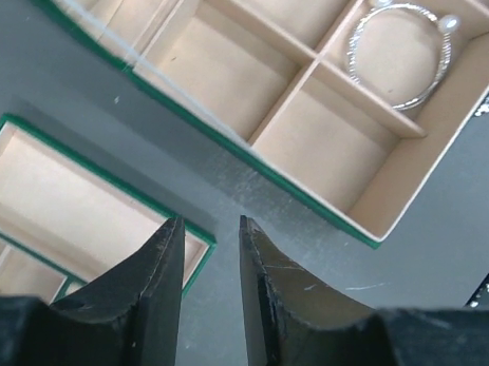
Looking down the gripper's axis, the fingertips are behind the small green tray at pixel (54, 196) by 8 centimetres.
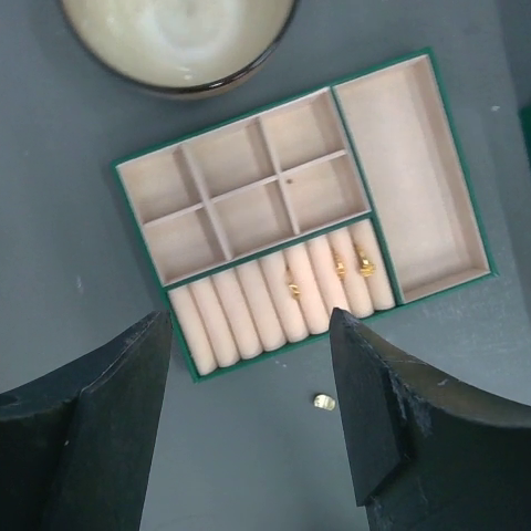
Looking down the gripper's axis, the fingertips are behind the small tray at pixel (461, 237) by 13 centimetres.
